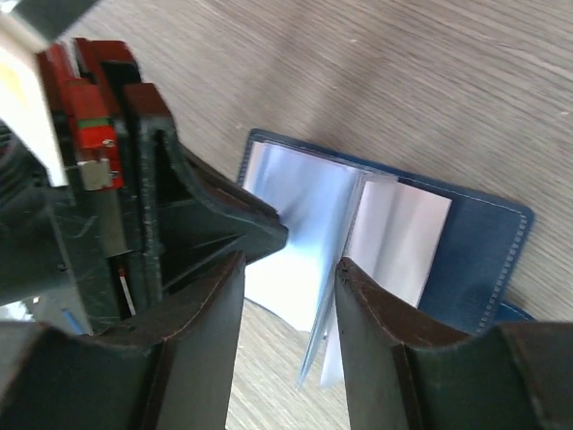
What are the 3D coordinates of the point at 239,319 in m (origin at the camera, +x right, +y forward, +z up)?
(-0.016, 0.133, -0.037)

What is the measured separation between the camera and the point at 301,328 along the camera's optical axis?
0.697 ft

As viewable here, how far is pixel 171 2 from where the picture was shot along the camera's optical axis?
0.859ft

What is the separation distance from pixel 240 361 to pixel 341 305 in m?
0.153

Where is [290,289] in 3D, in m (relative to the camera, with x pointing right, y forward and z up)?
(0.002, 0.215, -0.042)

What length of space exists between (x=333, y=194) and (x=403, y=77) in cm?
6.8

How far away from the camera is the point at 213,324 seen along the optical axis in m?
0.091

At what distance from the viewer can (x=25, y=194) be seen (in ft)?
0.362

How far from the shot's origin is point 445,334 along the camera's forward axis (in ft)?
0.232

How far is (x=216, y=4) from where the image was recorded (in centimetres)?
24.3

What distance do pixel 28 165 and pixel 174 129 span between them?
0.152ft

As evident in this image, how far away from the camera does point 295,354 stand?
229 mm

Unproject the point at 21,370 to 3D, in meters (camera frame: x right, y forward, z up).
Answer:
(-0.023, 0.033, -0.014)

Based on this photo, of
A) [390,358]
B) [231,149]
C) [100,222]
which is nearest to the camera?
[390,358]

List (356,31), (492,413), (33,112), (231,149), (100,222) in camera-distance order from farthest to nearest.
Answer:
(231,149), (356,31), (100,222), (33,112), (492,413)

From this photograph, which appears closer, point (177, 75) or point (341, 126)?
point (341, 126)

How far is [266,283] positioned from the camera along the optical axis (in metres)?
0.224

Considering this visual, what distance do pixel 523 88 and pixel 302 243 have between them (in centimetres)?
12.8

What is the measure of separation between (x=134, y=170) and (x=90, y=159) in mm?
14

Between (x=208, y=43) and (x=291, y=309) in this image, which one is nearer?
(x=291, y=309)

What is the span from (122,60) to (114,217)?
0.052 meters

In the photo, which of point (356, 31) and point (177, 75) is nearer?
point (356, 31)

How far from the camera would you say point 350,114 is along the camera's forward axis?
203 mm
